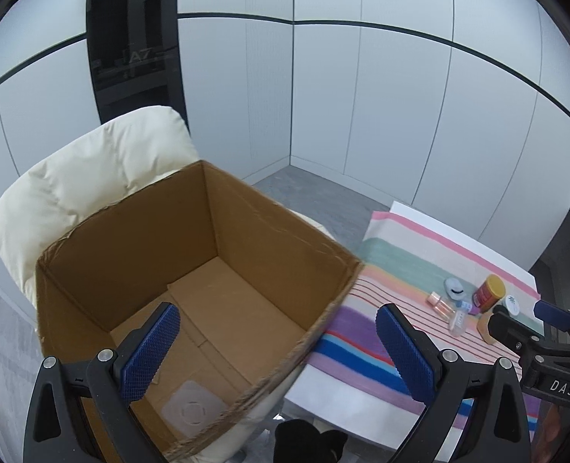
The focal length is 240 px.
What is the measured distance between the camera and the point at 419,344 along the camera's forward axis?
0.069 meters

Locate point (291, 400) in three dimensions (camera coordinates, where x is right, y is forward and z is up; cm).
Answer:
(1.1, 25.1, -22.3)

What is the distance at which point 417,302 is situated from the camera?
14.22 inches

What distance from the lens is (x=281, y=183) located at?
1490 millimetres

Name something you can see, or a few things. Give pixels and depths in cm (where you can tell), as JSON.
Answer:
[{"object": "flat clear lid", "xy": [192, 409]}, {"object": "cream padded chair", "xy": [87, 179], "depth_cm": 33.6}, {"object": "yellow lid", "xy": [496, 283]}, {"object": "open cardboard box", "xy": [202, 285], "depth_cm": 41.3}]

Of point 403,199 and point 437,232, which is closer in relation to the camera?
point 437,232

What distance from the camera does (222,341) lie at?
338mm

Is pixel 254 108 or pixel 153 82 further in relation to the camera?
pixel 254 108

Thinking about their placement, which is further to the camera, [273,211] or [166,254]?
[166,254]

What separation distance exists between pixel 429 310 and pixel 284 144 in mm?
1410

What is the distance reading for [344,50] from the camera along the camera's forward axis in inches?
37.45

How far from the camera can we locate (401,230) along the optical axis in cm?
50.1

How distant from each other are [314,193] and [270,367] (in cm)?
120.2

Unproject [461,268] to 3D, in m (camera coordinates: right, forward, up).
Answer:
(0.405, 0.418, -0.080)

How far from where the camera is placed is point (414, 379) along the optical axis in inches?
2.46

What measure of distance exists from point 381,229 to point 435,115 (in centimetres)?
84.4

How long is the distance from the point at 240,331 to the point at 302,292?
5.30 inches

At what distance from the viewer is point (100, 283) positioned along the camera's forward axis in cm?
26.8
